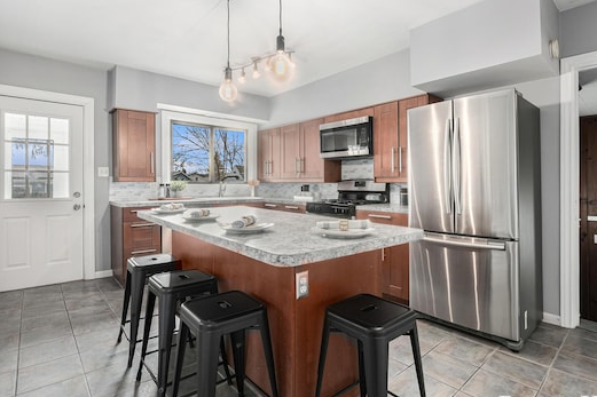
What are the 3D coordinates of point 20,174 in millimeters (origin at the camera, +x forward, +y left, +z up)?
(3901, 3136, 278)

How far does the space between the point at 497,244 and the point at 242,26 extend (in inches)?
113

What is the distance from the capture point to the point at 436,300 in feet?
9.15

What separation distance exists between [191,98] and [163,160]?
3.21 feet

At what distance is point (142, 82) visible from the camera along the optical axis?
4366 mm

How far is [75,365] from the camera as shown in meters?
2.26

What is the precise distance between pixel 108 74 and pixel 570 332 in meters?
5.60

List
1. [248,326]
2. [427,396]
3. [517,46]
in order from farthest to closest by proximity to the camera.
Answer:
[517,46] → [427,396] → [248,326]

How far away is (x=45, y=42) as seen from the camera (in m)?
3.56

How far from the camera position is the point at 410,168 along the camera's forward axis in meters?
2.97

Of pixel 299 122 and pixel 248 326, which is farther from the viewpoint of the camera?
pixel 299 122

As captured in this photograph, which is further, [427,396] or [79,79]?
[79,79]

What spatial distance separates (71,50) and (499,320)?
4.87 metres

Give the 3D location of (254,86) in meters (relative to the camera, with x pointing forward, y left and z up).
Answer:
(5.14, 0.66, 1.73)

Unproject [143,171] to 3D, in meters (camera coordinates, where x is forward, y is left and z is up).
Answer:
(4.42, 2.00, 0.36)

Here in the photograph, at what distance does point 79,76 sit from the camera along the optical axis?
4.19m

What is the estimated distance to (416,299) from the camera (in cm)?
294

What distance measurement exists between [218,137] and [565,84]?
4.50m

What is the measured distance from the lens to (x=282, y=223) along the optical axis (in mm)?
2019

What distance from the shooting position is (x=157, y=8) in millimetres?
2812

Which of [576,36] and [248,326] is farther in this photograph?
[576,36]

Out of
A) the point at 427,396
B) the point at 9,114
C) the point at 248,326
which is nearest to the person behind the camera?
the point at 248,326

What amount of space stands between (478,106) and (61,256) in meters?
4.74
